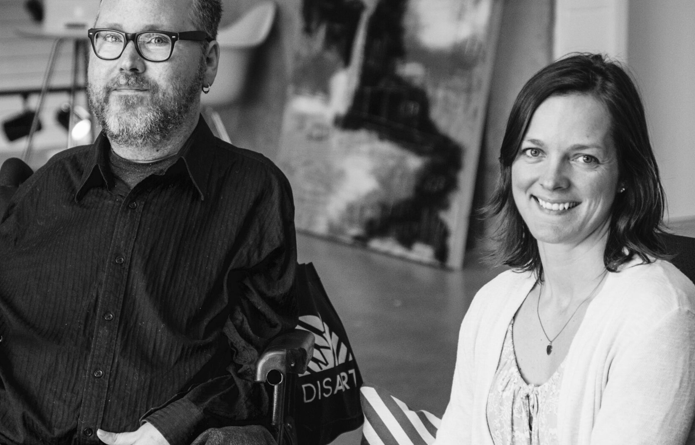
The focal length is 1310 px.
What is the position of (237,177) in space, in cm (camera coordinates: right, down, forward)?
(-20, -8, 239)

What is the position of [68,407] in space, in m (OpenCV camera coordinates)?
(-0.47, 0.31, 2.21)

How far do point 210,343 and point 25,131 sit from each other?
567 centimetres

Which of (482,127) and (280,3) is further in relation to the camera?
(280,3)

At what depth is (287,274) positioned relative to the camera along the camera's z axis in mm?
2343

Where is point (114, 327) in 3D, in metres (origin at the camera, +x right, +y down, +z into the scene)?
(-0.40, 0.18, 2.25)

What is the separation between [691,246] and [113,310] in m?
0.98

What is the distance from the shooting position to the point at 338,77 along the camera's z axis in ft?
21.7

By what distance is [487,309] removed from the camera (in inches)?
78.0

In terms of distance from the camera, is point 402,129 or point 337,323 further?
point 402,129

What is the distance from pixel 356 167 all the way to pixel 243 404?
4283 millimetres

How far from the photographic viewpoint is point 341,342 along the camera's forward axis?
8.47ft

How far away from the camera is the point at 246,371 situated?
88.7 inches

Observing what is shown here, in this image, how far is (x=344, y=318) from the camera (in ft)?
17.1

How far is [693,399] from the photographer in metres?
1.66

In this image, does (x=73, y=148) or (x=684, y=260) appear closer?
(x=684, y=260)

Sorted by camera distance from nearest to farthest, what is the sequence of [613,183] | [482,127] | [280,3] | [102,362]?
[613,183], [102,362], [482,127], [280,3]

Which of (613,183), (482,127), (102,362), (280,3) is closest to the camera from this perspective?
(613,183)

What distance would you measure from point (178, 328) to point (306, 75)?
4.69 meters

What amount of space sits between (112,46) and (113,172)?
241 mm

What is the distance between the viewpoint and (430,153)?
601 centimetres

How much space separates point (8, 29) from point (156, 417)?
8.78m

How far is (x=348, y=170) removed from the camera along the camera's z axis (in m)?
6.48
